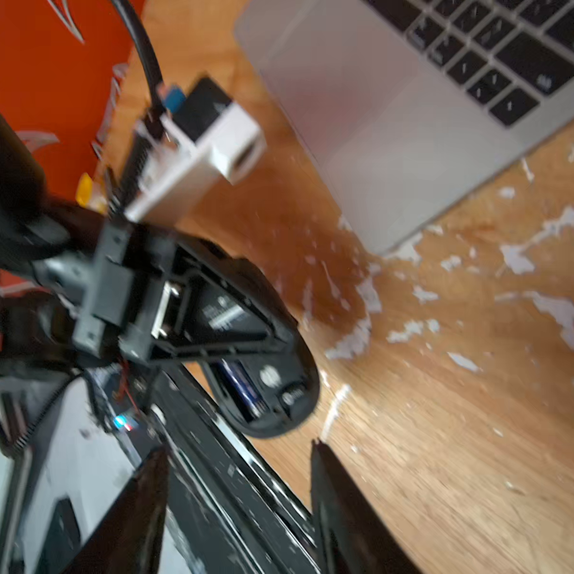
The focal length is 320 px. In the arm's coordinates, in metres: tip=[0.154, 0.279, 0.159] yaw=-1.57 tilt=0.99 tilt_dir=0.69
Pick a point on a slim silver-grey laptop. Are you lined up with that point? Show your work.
Slim silver-grey laptop: at (420, 92)
Spot straight below the gripper: (407, 414)
Gap right in the image ≈ 0.032 m
Gap up in the image ≈ 0.188 m
Image right, in the arm's axes = (cos(yaw), sin(yaw)) = (cos(-1.57), sin(-1.57)) = (0.001, -1.000)
Image up, in the arm's axes = (-sin(yaw), cos(yaw)) = (1.000, 0.001)
Move = gap right × image right + gap up × image up = 0.032 × (0.001, -1.000) + 0.188 × (1.000, 0.001) = (0.188, -0.032) m
Target = tip + move = (0.154, 0.279) + (0.188, -0.032) = (0.342, 0.247) m
Length of the move = √(0.188² + (-0.032)²) = 0.191 m
Lined up (within 0.02 m)? 0.191 ≥ 0.02, so no
